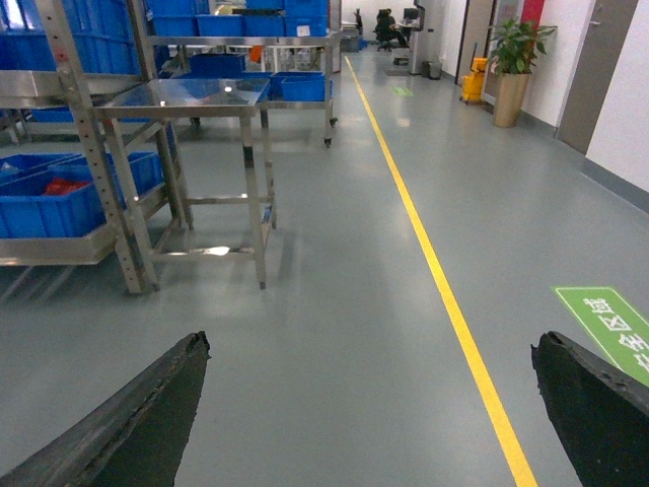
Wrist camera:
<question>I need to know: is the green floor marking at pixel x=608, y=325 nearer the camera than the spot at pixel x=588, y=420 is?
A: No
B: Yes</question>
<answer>A: No</answer>
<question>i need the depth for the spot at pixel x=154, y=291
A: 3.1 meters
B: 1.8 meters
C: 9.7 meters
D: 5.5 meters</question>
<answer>B: 1.8 meters</answer>
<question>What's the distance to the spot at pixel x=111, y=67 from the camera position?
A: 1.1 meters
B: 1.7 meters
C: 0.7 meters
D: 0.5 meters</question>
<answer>B: 1.7 meters</answer>
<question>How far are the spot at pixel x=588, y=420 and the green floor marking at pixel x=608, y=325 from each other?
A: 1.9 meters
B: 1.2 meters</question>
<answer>A: 1.9 meters</answer>
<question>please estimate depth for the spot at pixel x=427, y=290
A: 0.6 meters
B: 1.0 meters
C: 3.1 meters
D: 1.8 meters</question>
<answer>D: 1.8 meters</answer>
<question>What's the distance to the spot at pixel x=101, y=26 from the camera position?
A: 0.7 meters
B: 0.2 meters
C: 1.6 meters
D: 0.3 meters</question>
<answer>C: 1.6 meters</answer>
